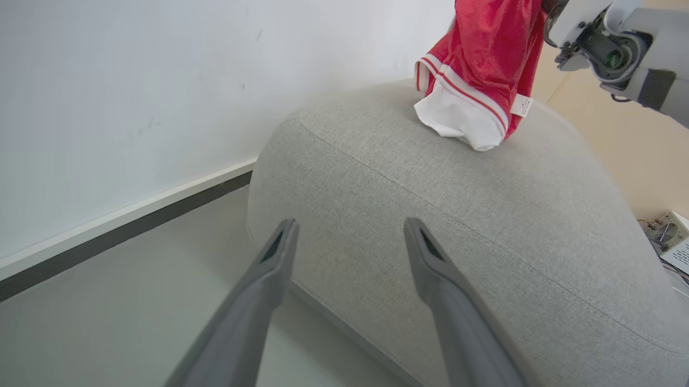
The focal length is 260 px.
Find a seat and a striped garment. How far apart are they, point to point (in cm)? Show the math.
Seat: pixel (430, 177), depth ~ 29.0 cm
Striped garment: pixel (473, 64), depth ~ 28.8 cm
Difference in the image plane ~ 13.6 cm
Depth difference = 29.0 - 28.8 = 0.2 cm
Straight-line distance = sqrt(difference in the image plane**2 + depth difference**2) = sqrt(13.6**2 + 0.2**2) = 13.6 cm
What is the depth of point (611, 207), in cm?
33.0
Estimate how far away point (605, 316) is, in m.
0.232
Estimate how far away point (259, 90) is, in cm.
55.9
